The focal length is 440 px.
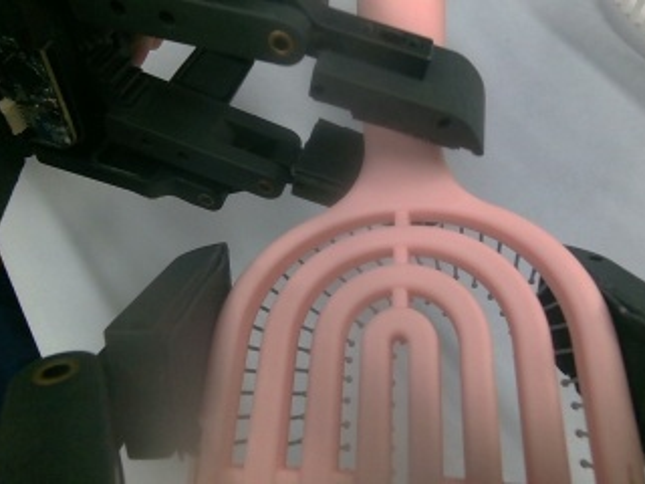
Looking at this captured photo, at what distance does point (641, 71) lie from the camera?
182 millimetres

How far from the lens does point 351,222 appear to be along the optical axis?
0.087 meters

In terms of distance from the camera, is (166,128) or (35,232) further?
(35,232)

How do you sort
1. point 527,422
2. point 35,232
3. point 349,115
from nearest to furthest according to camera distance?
point 527,422 < point 349,115 < point 35,232

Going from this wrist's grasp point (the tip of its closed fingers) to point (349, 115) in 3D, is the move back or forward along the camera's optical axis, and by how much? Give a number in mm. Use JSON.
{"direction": "forward", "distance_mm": 97}

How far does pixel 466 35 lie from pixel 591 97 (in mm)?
63

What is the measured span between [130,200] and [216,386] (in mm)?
181

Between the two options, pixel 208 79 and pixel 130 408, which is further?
pixel 208 79

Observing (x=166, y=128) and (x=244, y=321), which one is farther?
(x=166, y=128)

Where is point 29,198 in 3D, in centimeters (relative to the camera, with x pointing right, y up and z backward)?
(-16.0, 2.4, -24.6)

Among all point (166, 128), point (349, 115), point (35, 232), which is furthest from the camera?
point (35, 232)

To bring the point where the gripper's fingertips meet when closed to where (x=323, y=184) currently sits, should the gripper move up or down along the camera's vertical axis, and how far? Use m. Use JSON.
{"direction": "up", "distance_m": 0.021}

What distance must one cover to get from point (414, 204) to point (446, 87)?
0.073ft

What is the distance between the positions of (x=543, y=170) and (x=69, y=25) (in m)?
0.175

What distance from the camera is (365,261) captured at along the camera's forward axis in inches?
3.24

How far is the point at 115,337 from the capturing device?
64 millimetres

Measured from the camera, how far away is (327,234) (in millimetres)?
87

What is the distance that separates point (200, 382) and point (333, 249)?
1.29 inches

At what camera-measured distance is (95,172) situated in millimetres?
133

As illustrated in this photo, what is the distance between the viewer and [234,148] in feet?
0.412

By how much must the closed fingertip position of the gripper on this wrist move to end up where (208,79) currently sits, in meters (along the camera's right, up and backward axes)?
(-0.049, 0.055, -0.022)

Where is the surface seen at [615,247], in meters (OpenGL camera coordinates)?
(0.120, -0.002, -0.172)

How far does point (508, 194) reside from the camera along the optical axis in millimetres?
186

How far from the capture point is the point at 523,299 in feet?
0.221

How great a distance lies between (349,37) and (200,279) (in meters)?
0.051

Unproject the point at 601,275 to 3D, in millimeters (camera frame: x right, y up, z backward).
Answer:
(48, -6, -73)

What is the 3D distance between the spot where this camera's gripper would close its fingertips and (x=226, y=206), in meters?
0.123
